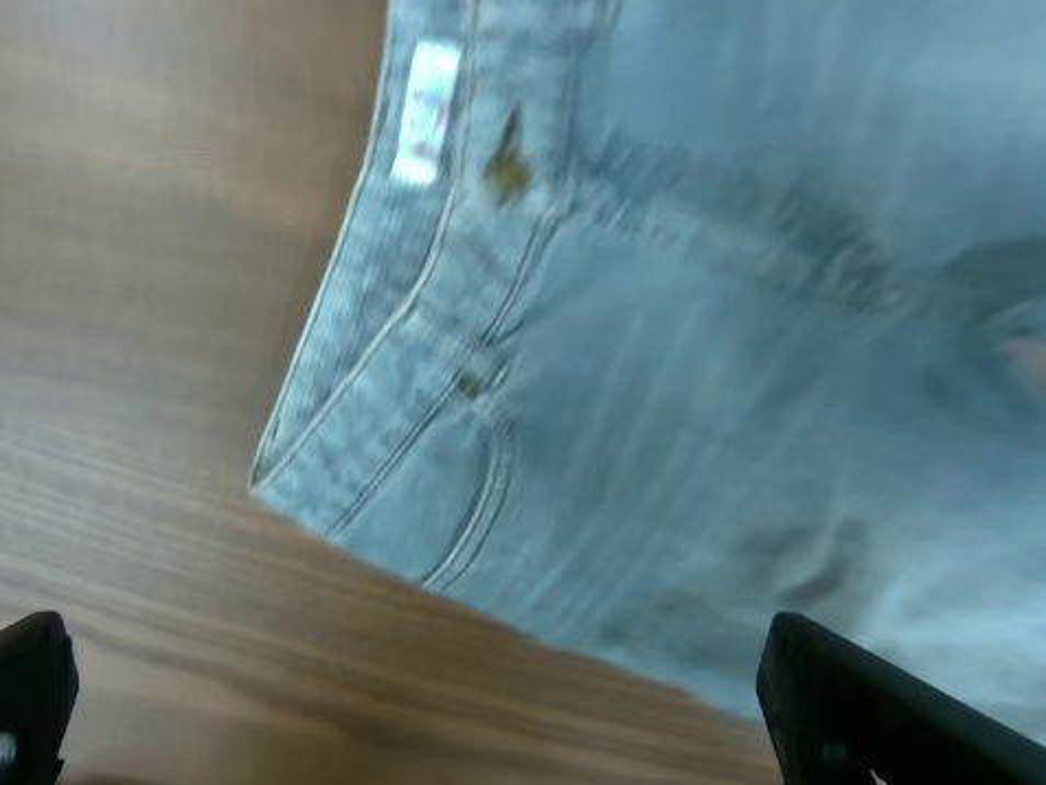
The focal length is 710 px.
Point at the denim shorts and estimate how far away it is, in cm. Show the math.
Position in the image: (663, 417)
Edges: (288, 377), (1031, 377)
Apparent span = 1031 - 288 = 743 px
Actual span ≈ 34.2 cm
Depth = focal length · actual span / apparent span = 710 · 34.2 / 743 = 32.7 cm
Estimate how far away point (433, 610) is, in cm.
36.8
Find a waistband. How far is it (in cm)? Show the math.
Position in the image: (437, 240)
Edges: (343, 232), (516, 282)
Apparent span = √((516 - 343)² + (282 - 232)²) = 180 px
Actual span ≈ 7.6 cm
Depth = focal length · actual span / apparent span = 710 · 7.6 / 180 = 30.0 cm
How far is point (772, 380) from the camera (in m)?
0.325
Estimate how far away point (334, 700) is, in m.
0.389
